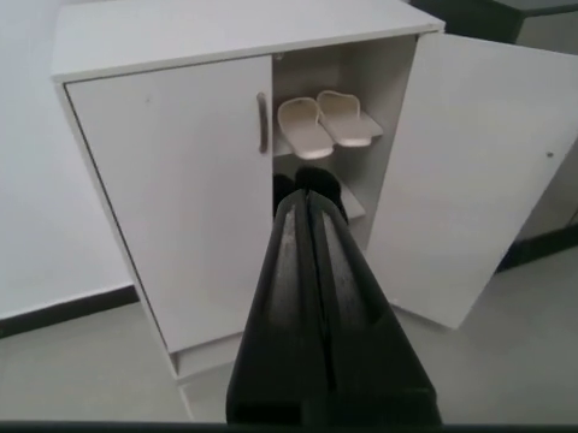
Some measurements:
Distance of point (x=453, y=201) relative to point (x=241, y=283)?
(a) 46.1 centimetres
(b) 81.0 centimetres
(a) 46.1 centimetres
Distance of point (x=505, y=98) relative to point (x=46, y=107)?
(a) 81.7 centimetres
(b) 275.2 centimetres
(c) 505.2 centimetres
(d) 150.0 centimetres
(a) 81.7 centimetres
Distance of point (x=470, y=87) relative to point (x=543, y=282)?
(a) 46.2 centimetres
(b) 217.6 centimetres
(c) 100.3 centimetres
(c) 100.3 centimetres
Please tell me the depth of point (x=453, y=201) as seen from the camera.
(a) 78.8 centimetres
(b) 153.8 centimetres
(a) 78.8 centimetres
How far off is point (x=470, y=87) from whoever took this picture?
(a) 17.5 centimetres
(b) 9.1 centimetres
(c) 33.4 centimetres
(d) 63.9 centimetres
(d) 63.9 centimetres
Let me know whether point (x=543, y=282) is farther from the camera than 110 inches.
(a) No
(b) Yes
(a) No
